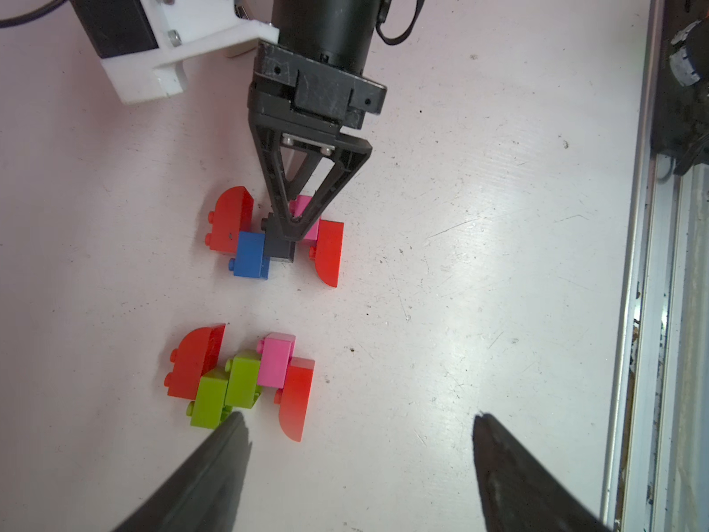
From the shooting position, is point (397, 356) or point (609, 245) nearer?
point (397, 356)

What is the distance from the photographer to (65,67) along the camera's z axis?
249 millimetres

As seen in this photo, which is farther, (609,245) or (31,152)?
(609,245)

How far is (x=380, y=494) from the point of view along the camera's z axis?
0.25 metres

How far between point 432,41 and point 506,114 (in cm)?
9.7

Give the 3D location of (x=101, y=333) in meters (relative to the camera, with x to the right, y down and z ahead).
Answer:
(-0.198, 0.049, 0.235)

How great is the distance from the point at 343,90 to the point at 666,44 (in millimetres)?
390

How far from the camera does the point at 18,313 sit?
9.07 inches

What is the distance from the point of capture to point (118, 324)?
237 mm

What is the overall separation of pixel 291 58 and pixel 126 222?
19.7cm

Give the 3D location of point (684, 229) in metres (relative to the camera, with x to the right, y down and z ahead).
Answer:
(0.332, -0.034, 0.295)

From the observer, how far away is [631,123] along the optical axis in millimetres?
302

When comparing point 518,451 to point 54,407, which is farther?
point 54,407

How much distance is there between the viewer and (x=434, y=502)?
249 mm

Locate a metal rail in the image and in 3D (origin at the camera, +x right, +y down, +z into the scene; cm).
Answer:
(648, 275), at (28.8, 0.9, 28.9)

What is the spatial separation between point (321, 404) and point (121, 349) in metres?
0.16

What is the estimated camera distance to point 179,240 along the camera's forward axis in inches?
9.70

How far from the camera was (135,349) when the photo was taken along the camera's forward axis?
236 mm
